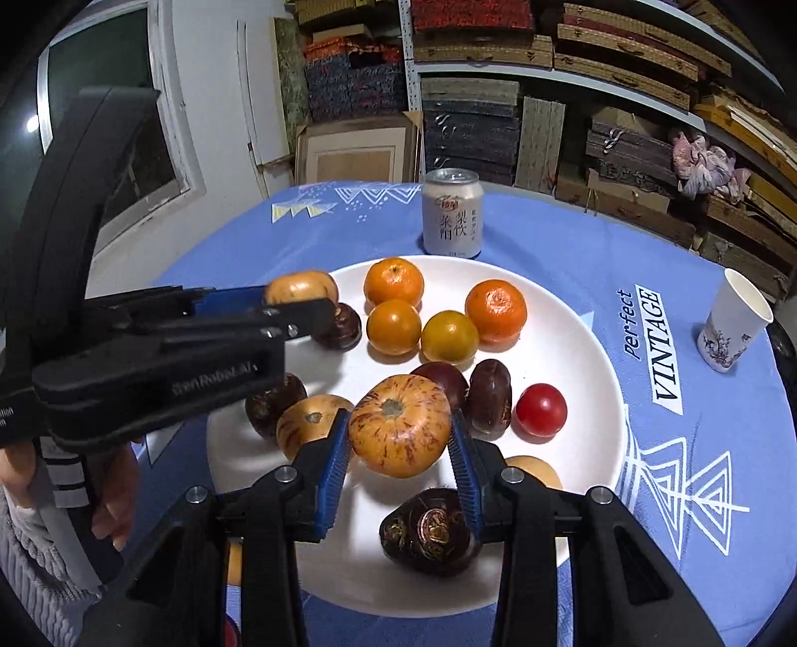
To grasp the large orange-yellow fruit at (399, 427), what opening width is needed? around 4.2 cm
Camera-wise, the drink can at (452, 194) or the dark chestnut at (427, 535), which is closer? the dark chestnut
